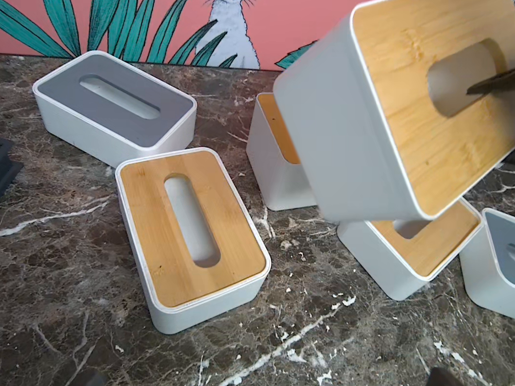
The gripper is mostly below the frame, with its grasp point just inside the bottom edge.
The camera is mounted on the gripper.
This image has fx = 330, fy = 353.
How far is the top box at x=397, y=143 beyond where the jaws currently end, along the gripper axis?

about 12.3 cm

Say the move that gets the fingers lined up with the top box at x=397, y=143.

right 8.0 cm; up 3.0 cm

The small bamboo box at x=197, y=244 — how far ahead of the fingertips along the approach axis?

about 22.7 cm

Left/right offset of the small bamboo box at x=197, y=244 with respect to the end effector?

left 6.8 cm

